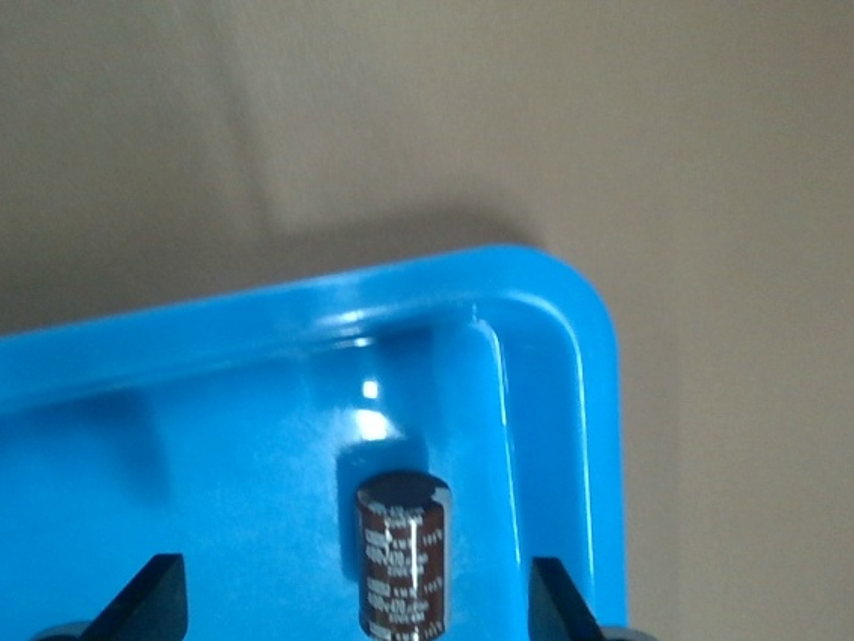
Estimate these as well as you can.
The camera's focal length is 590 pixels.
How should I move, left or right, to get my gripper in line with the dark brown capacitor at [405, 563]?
right
